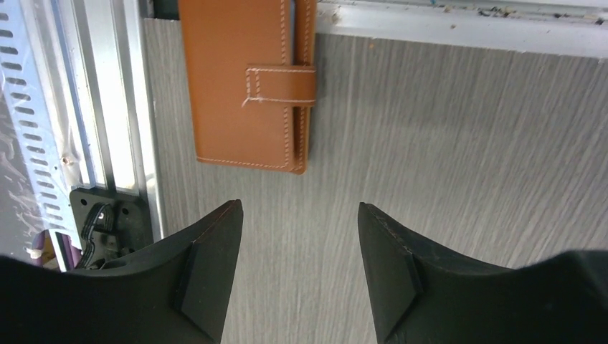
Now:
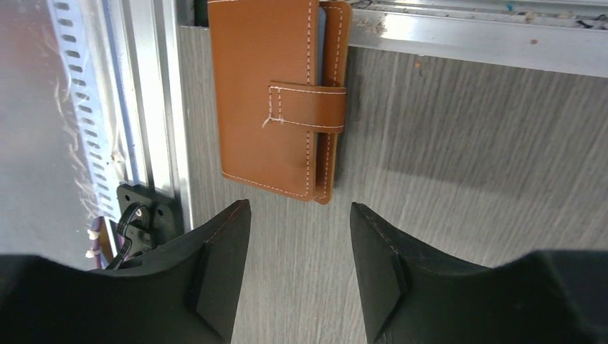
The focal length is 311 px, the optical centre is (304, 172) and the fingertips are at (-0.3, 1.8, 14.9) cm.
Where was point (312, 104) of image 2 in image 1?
[288, 82]
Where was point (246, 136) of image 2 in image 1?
[224, 118]
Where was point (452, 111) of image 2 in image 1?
[401, 82]
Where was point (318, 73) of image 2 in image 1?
[291, 55]
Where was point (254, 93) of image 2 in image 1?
[230, 77]
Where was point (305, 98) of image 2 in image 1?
[281, 77]
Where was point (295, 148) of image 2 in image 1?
[273, 124]
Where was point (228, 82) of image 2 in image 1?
[203, 68]
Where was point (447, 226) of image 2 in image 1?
[404, 179]
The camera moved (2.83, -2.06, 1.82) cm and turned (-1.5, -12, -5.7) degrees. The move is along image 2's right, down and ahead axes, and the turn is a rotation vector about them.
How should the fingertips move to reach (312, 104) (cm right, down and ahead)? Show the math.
In image 1: (288, 82)
Lens distortion: small
Corrected for the turn = (288, 82) rotated by (1.5, 12, 5.7) degrees = (363, 74)
Parallax in x = 363 - 312 = 51 px
Pixels from centre = 363 - 304 = 59 px
Depth = (focal length × move right - pixels from centre × move ahead) / parallax = (311 × 2.83 - 59 × 1.82) / 51 = (880.13 - 107.38) / 51 = 772.75 / 51 = 15.2 cm
Right of the camera = (x - centre x) × depth / focal length = (312 - 304) × 15.2 / 311 = 0.4 cm
Down from the camera = (y - centre y) × depth / focal length = (104 - 172) × 15.2 / 311 = -3.3 cm
From the fingertips = (right, down, depth) - fingertips = (0.4, -3.3, 15.2) - (-0.3, 1.8, 14.9) = (0.7, -5.1, 0.3) cm
Would the fingertips close on that exact spot? no
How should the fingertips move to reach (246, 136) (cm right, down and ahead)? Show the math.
In image 1: (224, 118)
Lens distortion: small
Corrected for the turn = (224, 118) rotated by (1.5, 12, 5.7) degrees = (296, 107)
Parallax in x = 296 - 246 = 50 px
Pixels from centre = 296 - 304 = -8 px
Depth = (focal length × move right - pixels from centre × move ahead) / parallax = (311 × 2.83 - (-8) × 1.82) / 50 = (880.13 - (-14.56)) / 50 = 894.69 / 50 = 17.9 cm
Right of the camera = (x - centre x) × depth / focal length = (246 - 304) × 17.9 / 311 = -3.3 cm
Down from the camera = (y - centre y) × depth / focal length = (136 - 172) × 17.9 / 311 = -2.1 cm
From the fingertips = (right, down, depth) - fingertips = (-3.3, -2.1, 17.9) - (-0.3, 1.8, 14.9) = (-3.0, -3.9, 3.0) cm
Would the fingertips close on that exact spot? no
